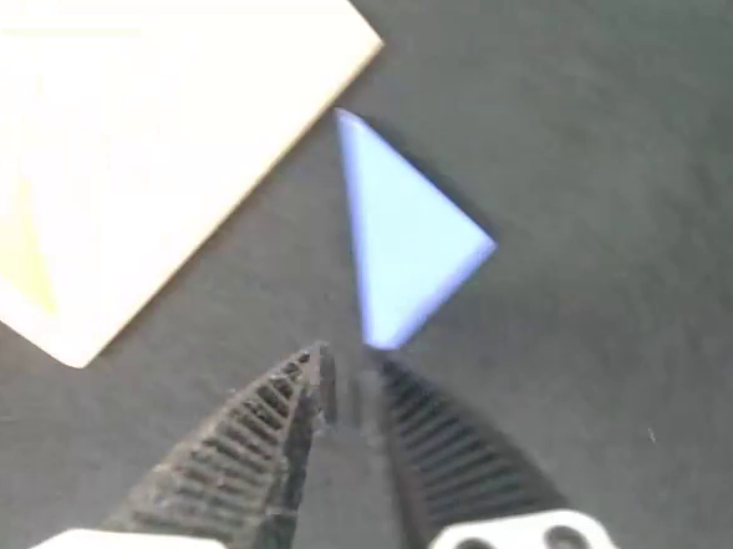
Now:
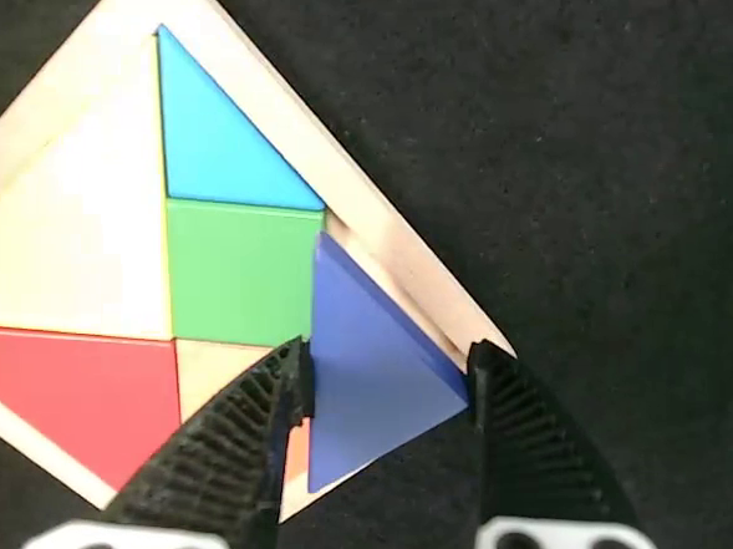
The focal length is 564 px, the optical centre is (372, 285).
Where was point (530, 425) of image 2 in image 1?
on the gripper
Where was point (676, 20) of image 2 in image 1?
out of view
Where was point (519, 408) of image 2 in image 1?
on the gripper
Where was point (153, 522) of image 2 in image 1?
on the gripper
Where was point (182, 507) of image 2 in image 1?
on the gripper
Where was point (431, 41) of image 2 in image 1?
out of view
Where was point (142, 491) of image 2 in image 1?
on the gripper
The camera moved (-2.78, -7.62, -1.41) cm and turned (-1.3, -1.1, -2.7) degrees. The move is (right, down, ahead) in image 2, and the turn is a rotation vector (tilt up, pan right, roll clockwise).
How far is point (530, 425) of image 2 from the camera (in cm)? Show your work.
In image 1: it moves with the camera, so can't triangulate
Depth ≈ 10.2 cm
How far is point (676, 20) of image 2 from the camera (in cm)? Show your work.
In image 1: out of view, so can't triangulate
Depth ≈ 12.3 cm
